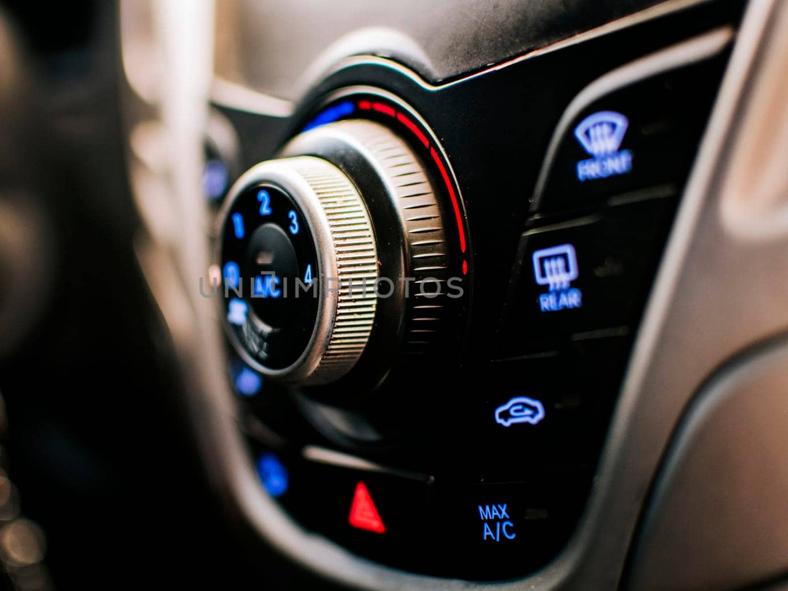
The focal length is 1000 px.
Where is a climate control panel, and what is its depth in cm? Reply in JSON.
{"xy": [455, 288], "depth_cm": 20.2}
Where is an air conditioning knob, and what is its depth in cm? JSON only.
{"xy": [334, 257], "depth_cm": 19.1}
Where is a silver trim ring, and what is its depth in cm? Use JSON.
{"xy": [334, 263], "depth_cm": 19.1}
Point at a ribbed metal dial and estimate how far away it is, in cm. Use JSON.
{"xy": [396, 218], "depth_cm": 20.3}
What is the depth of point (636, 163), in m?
0.172
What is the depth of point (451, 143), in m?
0.201
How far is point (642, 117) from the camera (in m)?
0.171
